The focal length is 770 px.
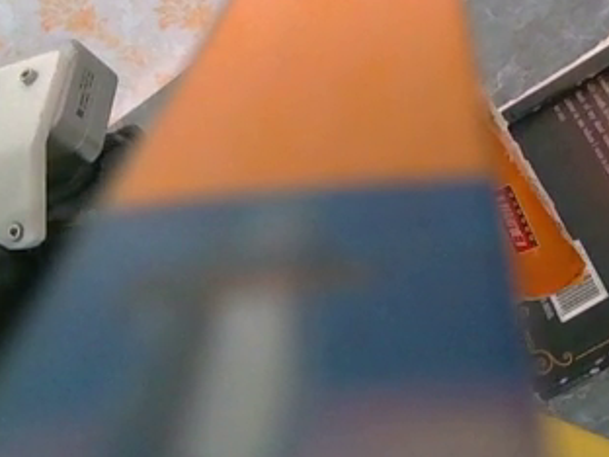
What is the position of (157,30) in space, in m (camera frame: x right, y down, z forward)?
(-0.125, -0.170, 0.657)

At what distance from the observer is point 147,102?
2.310ft

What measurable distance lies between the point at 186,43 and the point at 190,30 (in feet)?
0.050

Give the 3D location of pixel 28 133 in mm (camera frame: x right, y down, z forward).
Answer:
(-88, -31, 256)

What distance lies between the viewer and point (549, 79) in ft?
1.200

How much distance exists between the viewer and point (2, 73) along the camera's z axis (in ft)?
0.901

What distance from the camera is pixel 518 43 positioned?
1.381 ft

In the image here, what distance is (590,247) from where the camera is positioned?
1.064 ft

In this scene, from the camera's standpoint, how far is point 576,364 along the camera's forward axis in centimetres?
31.1

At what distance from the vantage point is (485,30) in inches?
17.50

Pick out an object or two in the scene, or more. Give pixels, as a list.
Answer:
- orange-and-blue book [342, 67]

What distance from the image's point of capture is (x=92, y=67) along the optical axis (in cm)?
28.4
